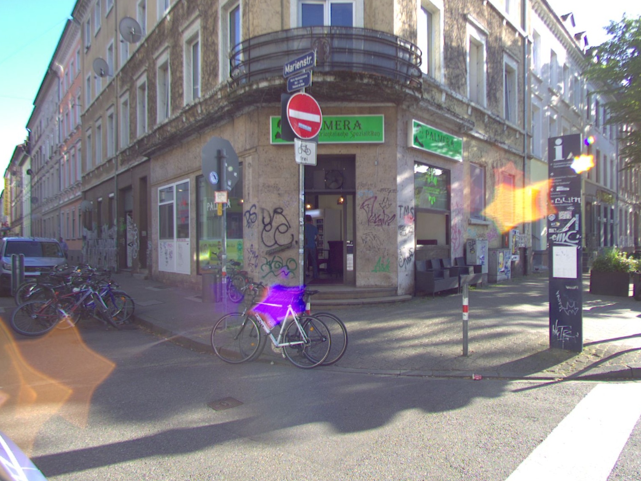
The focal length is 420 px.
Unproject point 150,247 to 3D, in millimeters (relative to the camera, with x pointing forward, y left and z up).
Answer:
(15876, 6202, -257)

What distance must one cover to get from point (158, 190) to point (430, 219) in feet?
30.2

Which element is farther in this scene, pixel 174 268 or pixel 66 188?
pixel 66 188

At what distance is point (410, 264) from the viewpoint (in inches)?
376

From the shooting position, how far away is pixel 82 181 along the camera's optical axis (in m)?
25.6

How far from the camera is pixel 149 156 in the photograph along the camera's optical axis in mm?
15193

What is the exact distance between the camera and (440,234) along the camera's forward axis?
445 inches

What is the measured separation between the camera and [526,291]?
10815 millimetres

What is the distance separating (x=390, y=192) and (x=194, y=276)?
6344 millimetres

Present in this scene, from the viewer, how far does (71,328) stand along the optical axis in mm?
7791

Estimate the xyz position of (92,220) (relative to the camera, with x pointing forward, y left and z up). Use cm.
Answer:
(2503, 1309, 110)

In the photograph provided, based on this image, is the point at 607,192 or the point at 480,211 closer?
the point at 480,211

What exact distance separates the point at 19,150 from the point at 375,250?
65.2m

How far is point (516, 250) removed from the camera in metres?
13.8

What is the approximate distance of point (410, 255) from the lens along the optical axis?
9.58 meters

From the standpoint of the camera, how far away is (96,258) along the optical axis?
22.9 m

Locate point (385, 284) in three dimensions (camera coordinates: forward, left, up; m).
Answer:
(9.27, -1.45, -0.95)

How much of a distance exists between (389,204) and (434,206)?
8.91 feet

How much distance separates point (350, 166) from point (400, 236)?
6.38 ft

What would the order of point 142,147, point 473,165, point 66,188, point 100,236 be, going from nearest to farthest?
point 473,165, point 142,147, point 100,236, point 66,188

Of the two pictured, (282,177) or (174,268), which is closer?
(282,177)

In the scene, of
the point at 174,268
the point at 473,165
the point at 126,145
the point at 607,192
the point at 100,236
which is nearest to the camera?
the point at 473,165

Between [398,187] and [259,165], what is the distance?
3.10 m
